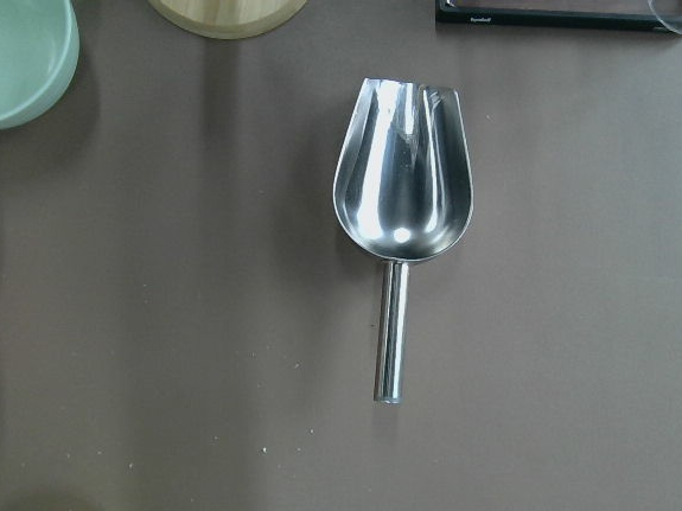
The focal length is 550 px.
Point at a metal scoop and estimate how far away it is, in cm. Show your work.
Location: (403, 195)
Edge pixels: (402, 82), (402, 366)
Size in pixels = 366 - 82 = 284 px
Actual size ≈ 20.9 cm
Distance = focal length · actual size / size in pixels = 550 · 20.9 / 284 = 40.5 cm
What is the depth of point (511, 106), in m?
0.421
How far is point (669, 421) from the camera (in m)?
0.416
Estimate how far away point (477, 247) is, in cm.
41.5
